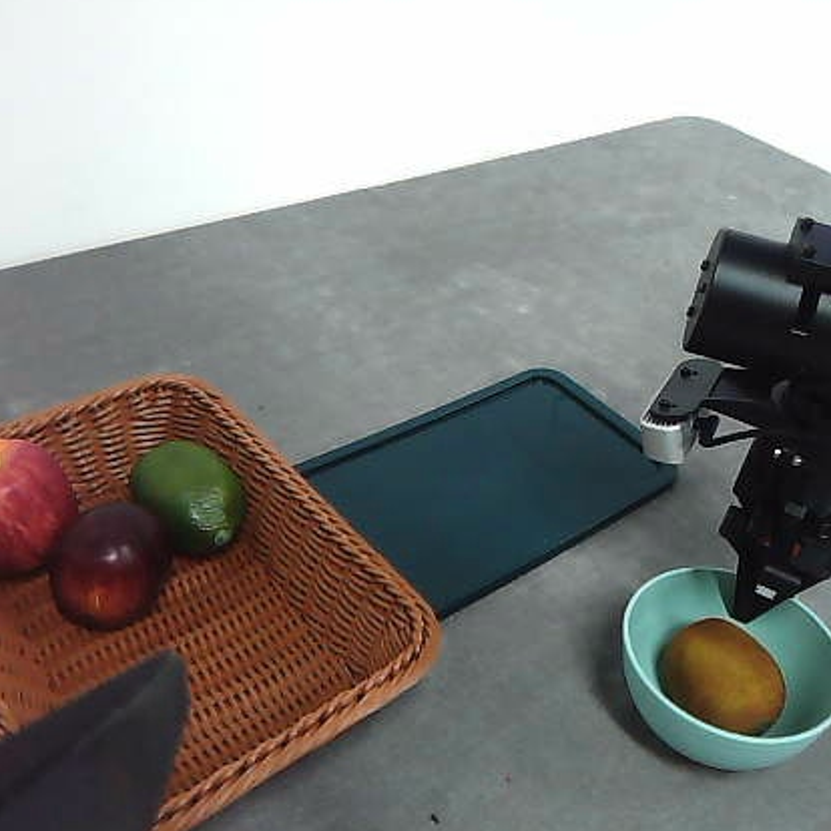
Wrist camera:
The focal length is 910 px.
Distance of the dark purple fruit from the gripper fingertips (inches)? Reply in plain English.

Roughly 16.4 inches.

